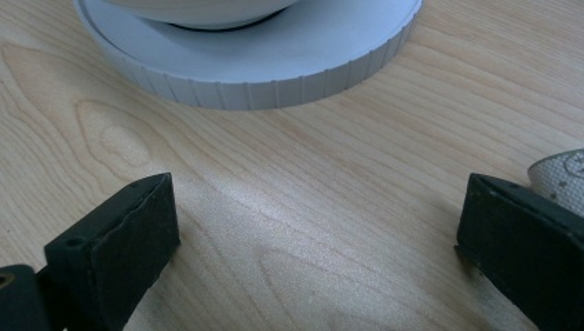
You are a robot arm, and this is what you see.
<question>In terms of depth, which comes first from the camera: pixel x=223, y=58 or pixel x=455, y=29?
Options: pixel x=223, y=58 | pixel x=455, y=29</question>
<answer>pixel x=223, y=58</answer>
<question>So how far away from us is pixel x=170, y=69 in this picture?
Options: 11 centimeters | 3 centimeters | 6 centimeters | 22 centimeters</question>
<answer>11 centimeters</answer>
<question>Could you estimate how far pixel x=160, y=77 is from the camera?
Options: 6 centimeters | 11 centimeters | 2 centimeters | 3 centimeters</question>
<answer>11 centimeters</answer>
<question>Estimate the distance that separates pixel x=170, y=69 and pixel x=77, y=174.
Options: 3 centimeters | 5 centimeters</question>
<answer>5 centimeters</answer>
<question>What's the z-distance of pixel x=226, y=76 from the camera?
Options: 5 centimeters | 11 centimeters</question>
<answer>11 centimeters</answer>
